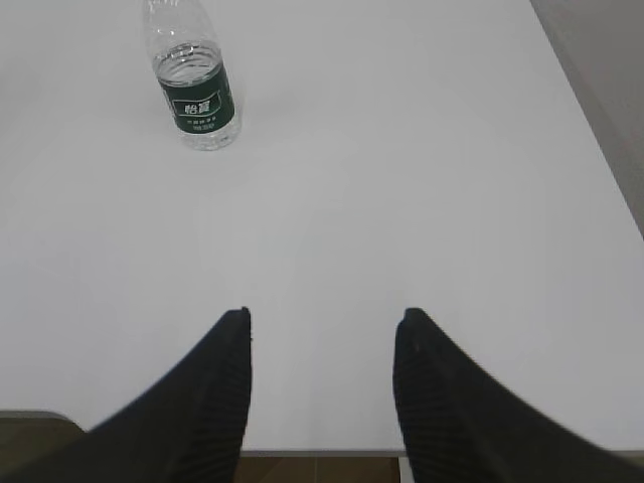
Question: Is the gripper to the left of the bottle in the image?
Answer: No.

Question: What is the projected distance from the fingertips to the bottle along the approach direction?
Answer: About 33.1 cm.

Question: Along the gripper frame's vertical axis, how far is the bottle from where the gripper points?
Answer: 0.7 cm up.

